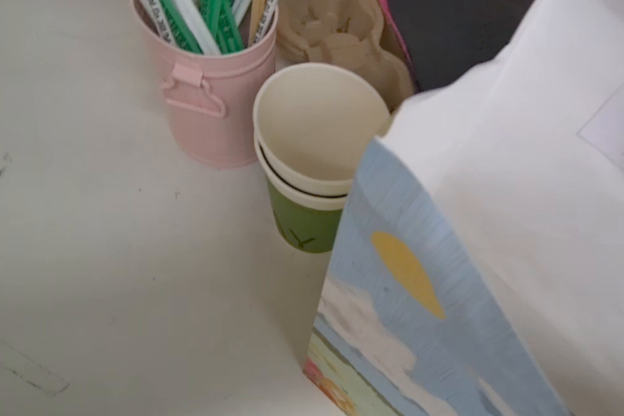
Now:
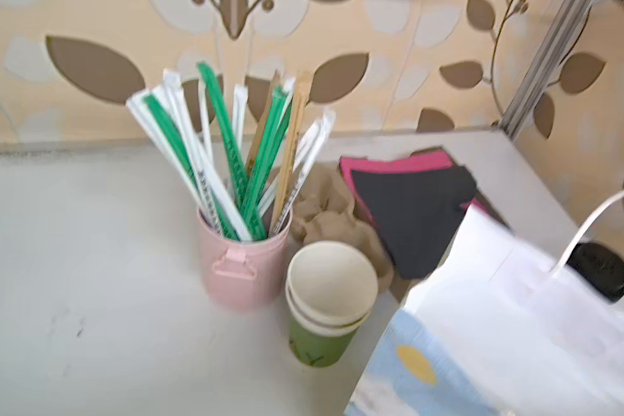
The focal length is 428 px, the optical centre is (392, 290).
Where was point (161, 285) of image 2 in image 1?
[113, 120]
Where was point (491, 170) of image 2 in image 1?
hidden
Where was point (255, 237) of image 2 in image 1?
[225, 52]
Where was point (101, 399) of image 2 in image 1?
[24, 262]
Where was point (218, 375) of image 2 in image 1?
[179, 247]
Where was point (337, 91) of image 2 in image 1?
out of view
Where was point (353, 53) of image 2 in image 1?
out of view
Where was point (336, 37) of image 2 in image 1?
out of view
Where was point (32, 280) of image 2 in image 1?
out of view
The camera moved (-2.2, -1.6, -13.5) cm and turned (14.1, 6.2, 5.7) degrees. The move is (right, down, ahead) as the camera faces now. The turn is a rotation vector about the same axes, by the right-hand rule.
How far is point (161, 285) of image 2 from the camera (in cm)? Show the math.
Same point in image 1: (113, 120)
Lens distortion: small, but non-square pixels can throw off triangulation
Depth by eye ≈ 49.7 cm
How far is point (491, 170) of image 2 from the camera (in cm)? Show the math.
Same point in image 1: hidden, so can't triangulate
Depth by eye ≈ 83.1 cm
